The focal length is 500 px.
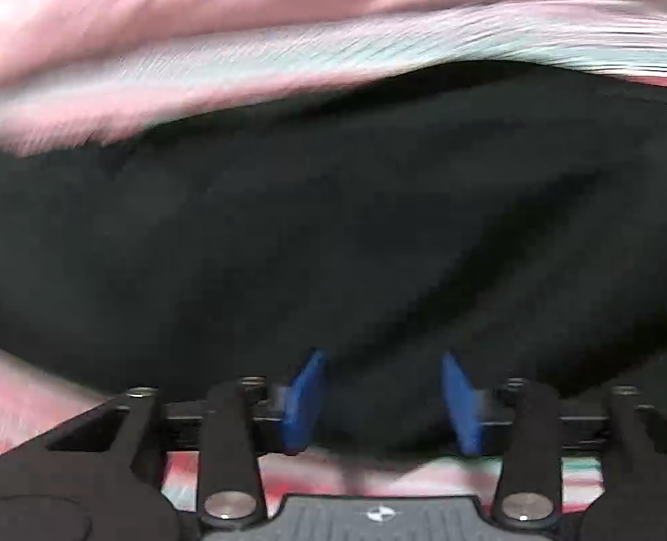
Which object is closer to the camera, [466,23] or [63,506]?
[63,506]

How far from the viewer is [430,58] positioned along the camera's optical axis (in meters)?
0.321

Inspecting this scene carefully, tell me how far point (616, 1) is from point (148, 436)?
438 mm

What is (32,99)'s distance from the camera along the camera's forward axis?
18.63 inches

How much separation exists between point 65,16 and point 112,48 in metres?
0.075

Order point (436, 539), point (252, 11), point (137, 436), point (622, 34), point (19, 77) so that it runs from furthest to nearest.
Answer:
point (19, 77), point (252, 11), point (622, 34), point (137, 436), point (436, 539)

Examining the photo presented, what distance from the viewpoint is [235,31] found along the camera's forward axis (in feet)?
1.427

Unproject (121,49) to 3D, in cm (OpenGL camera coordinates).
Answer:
(-23.8, 23.6, -47.6)

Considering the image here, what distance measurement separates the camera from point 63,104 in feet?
1.424

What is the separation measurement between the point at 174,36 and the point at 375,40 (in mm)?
224

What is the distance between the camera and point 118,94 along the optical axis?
0.414m

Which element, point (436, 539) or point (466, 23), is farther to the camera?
point (466, 23)

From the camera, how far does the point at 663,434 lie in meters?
0.071

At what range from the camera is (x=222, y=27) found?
432 mm

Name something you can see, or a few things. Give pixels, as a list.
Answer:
- pants [396,214]

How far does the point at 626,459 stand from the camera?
0.207ft

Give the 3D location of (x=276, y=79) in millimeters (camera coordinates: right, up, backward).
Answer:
(-44, 139, -348)

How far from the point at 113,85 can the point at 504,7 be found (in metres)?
0.364
